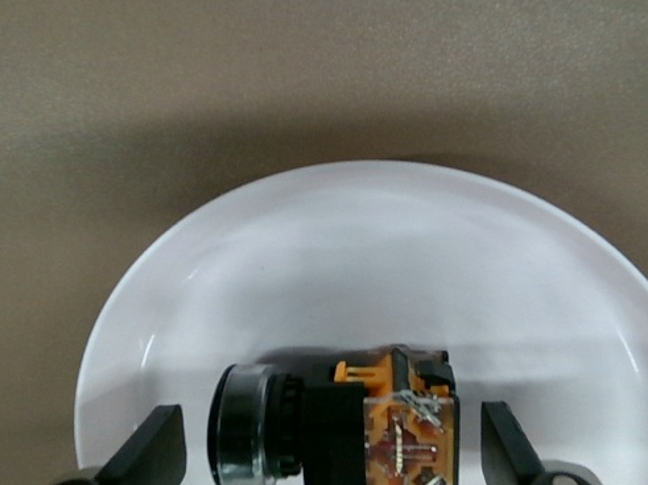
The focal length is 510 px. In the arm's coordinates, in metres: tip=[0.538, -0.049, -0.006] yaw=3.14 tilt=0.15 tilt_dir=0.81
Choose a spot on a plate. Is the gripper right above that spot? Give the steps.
Plate: pixel (346, 255)
Where the gripper would land: (332, 413)
Offset right in the picture ≈ 0.007 m
Offset up in the picture ≈ 0.054 m
Picture right, in the arm's axes = (cos(yaw), sin(yaw)) = (cos(3.14), sin(3.14)) = (-1.000, 0.002)
Picture up, in the arm's axes = (-sin(yaw), cos(yaw)) = (-0.002, -1.000)
Move = offset right × picture right + offset up × picture up = 0.007 × (-1.000, 0.002) + 0.054 × (-0.002, -1.000) = (-0.007, -0.054) m
Target = tip + move = (0.538, -0.049) + (-0.007, -0.054) = (0.531, -0.103) m
Length of the move = √((-0.007)² + (-0.054)²) = 0.054 m
Lined up (within 0.02 m)? 0.054 ≥ 0.02, so no
